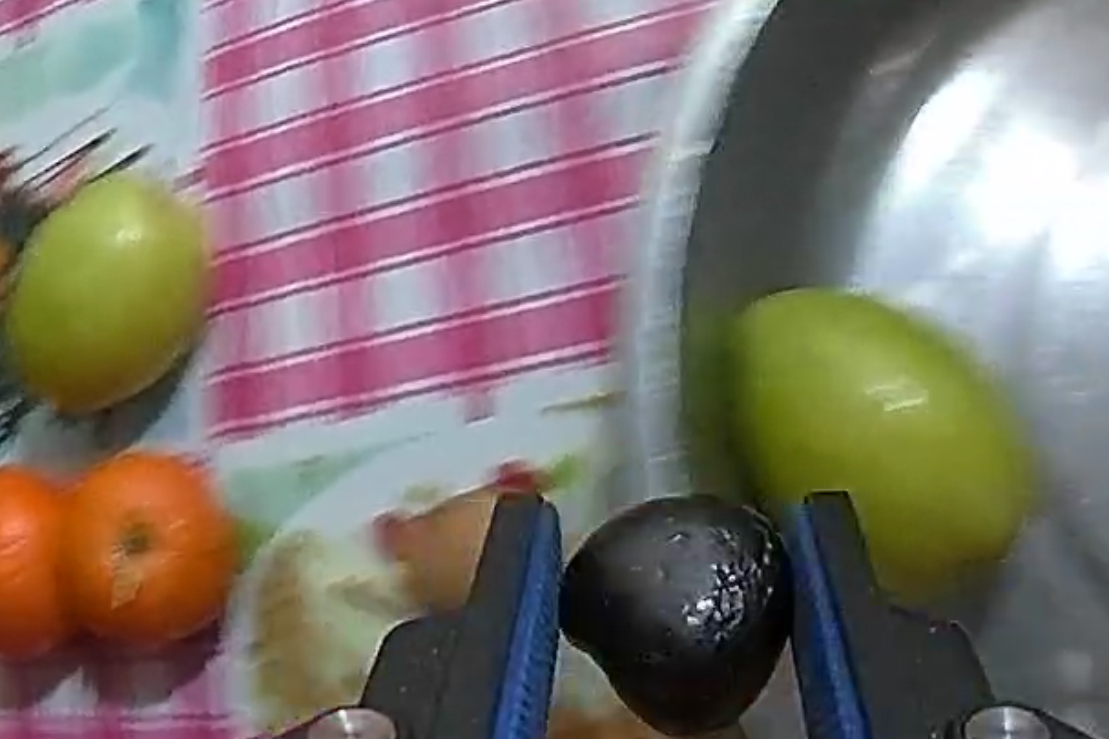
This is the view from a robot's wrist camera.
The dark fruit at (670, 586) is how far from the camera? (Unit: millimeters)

The depth is 114 mm.

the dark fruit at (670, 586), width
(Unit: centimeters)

2.4 cm, roughly.

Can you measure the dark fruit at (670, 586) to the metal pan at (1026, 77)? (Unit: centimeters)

They're about 13.0 cm apart.

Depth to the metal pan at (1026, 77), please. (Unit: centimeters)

Somewhere near 20.2 cm.

